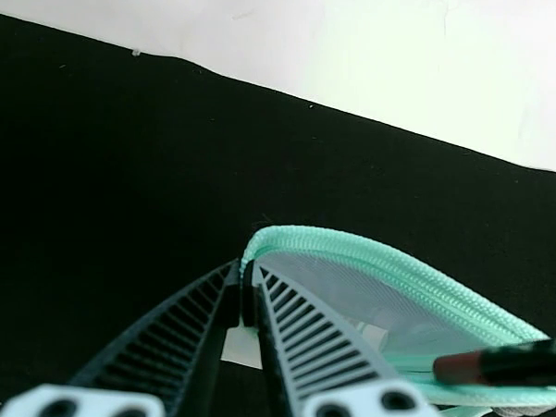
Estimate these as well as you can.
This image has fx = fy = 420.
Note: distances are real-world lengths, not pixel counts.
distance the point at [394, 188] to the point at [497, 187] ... 3.1 inches
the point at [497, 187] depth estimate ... 11.9 inches
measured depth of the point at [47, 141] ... 10.2 inches
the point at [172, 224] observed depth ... 10.2 inches
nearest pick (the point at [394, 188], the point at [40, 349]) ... the point at [40, 349]
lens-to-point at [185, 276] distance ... 9.9 inches
